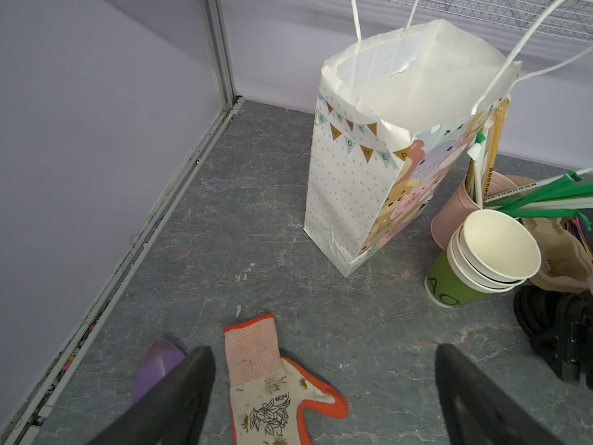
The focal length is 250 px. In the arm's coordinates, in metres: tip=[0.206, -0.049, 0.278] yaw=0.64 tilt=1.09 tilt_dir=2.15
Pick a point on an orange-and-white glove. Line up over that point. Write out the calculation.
Orange-and-white glove: pixel (274, 388)
Where the gripper would land: (292, 394)
Gap right in the image ≈ -0.023 m
Gap up in the image ≈ 0.006 m
Image right, in the arm's axes = (cos(yaw), sin(yaw)) = (cos(0.64), sin(0.64)) = (0.802, 0.597)
Image up, in the arm's axes = (-sin(yaw), cos(yaw)) = (-0.597, 0.802)
Move = gap right × image right + gap up × image up = -0.023 × (0.802, 0.597) + 0.006 × (-0.597, 0.802) = (-0.022, -0.009) m
Target = tip + move = (0.206, -0.049) + (-0.022, -0.009) = (0.184, -0.058) m
Length of the move = √((-0.022)² + (-0.009)²) = 0.024 m
Lined up to begin with (within 0.02 m)? 0.024 ≥ 0.02, so no
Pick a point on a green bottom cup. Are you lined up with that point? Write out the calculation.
Green bottom cup: pixel (449, 292)
Where the gripper would land: (292, 394)
Gap right in the image ≈ 0.213 m
Gap up in the image ≈ 0.113 m
Image right, in the arm's axes = (cos(yaw), sin(yaw)) = (cos(0.64), sin(0.64)) = (0.802, 0.597)
Image up, in the arm's axes = (-sin(yaw), cos(yaw)) = (-0.597, 0.802)
Move = gap right × image right + gap up × image up = 0.213 × (0.802, 0.597) + 0.113 × (-0.597, 0.802) = (0.103, 0.218) m
Target = tip + move = (0.206, -0.049) + (0.103, 0.218) = (0.309, 0.169) m
Length of the move = √(0.103² + 0.218²) = 0.241 m
Lined up (within 0.02 m)? 0.241 ≥ 0.02, so no
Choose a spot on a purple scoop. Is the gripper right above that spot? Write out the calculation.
Purple scoop: pixel (165, 356)
Where the gripper would land: (292, 394)
Gap right in the image ≈ -0.162 m
Gap up in the image ≈ 0.037 m
Image right, in the arm's axes = (cos(yaw), sin(yaw)) = (cos(0.64), sin(0.64)) = (0.802, 0.597)
Image up, in the arm's axes = (-sin(yaw), cos(yaw)) = (-0.597, 0.802)
Move = gap right × image right + gap up × image up = -0.162 × (0.802, 0.597) + 0.037 × (-0.597, 0.802) = (-0.152, -0.067) m
Target = tip + move = (0.206, -0.049) + (-0.152, -0.067) = (0.054, -0.116) m
Length of the move = √((-0.152)² + (-0.067)²) = 0.166 m
Lined up (within 0.02 m)? 0.166 ≥ 0.02, so no
